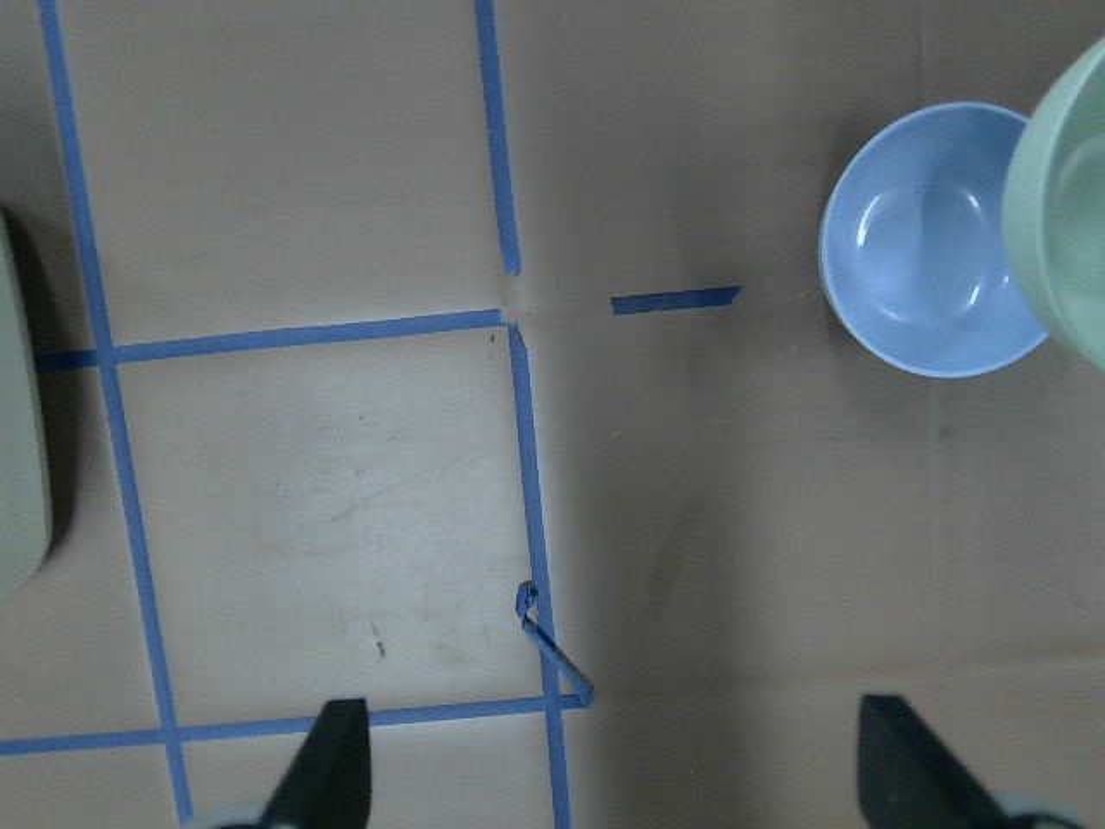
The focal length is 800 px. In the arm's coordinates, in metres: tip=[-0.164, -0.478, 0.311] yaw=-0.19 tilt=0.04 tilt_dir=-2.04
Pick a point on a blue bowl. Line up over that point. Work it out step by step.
Blue bowl: at (919, 284)
Where the gripper would land: (584, 438)
Error right in the image ≈ 0.188 m
Error up in the image ≈ 0.088 m
Image right, in the arm's axes = (cos(yaw), sin(yaw)) = (cos(-0.19), sin(-0.19)) = (0.982, -0.189)
Image up, in the arm's axes = (-sin(yaw), cos(yaw)) = (0.189, 0.982)
Move = error right × image right + error up × image up = 0.188 × (0.982, -0.189) + 0.088 × (0.189, 0.982) = (0.201, 0.051) m
Goal = tip + move = (-0.164, -0.478) + (0.201, 0.051) = (0.037, -0.427) m
Distance to move = √(0.201² + 0.051²) = 0.207 m
Lined up before moving (within 0.02 m)? 0.207 ≥ 0.02, so no
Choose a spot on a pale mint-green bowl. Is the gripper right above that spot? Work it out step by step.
Pale mint-green bowl: at (1041, 242)
Where the gripper would land: (584, 438)
Error right in the image ≈ 0.167 m
Error up in the image ≈ 0.100 m
Image right, in the arm's axes = (cos(yaw), sin(yaw)) = (cos(-0.19), sin(-0.19)) = (0.982, -0.189)
Image up, in the arm's axes = (-sin(yaw), cos(yaw)) = (0.189, 0.982)
Move = error right × image right + error up × image up = 0.167 × (0.982, -0.189) + 0.100 × (0.189, 0.982) = (0.183, 0.067) m
Goal = tip + move = (-0.164, -0.478) + (0.183, 0.067) = (0.019, -0.411) m
Distance to move = √(0.183² + 0.067²) = 0.195 m
Lined up (within 0.02 m)? 0.195 ≥ 0.02, so no
